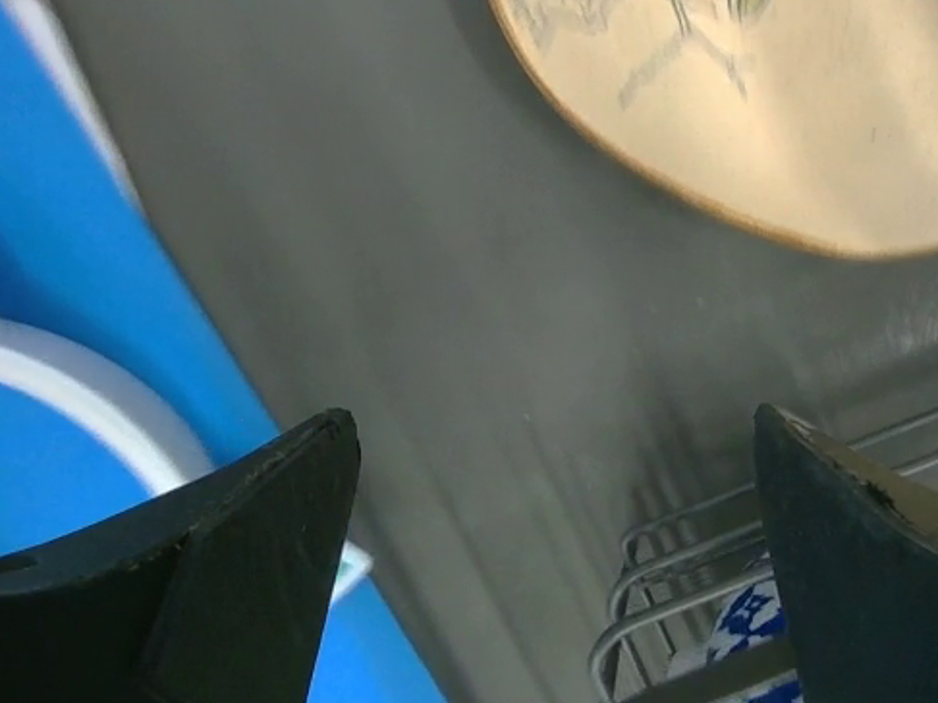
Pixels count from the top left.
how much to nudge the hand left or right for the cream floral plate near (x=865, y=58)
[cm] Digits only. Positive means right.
8.6
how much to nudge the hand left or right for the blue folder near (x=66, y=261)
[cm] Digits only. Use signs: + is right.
-14.5
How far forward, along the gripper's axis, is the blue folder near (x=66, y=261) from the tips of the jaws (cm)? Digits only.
7.6
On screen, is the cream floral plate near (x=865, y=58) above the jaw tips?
Yep.
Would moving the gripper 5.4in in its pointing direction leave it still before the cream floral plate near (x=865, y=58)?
Nope.
